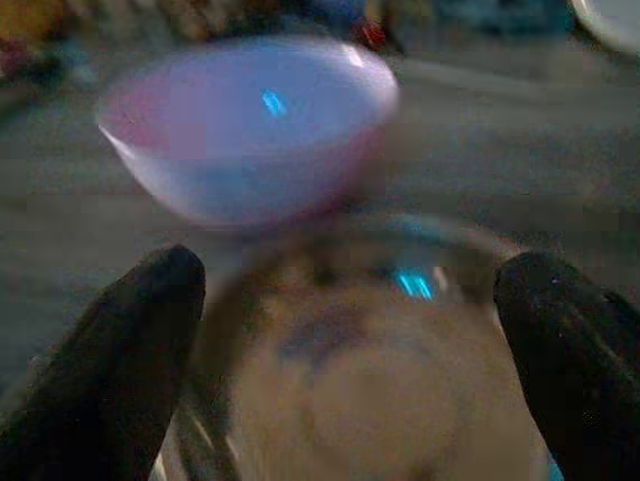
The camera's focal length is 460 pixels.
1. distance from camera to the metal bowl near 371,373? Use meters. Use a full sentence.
Looking through the camera, the metal bowl near 371,373 is about 0.160 meters away.
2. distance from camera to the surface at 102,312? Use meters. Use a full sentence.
Looking through the camera, the surface at 102,312 is about 0.070 meters away.
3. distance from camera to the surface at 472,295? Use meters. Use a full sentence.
Looking through the camera, the surface at 472,295 is about 0.168 meters away.
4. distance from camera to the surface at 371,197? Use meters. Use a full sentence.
Looking through the camera, the surface at 371,197 is about 0.242 meters away.
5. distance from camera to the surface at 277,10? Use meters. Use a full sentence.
Looking through the camera, the surface at 277,10 is about 0.492 meters away.
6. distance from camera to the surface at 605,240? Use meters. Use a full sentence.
Looking through the camera, the surface at 605,240 is about 0.207 meters away.
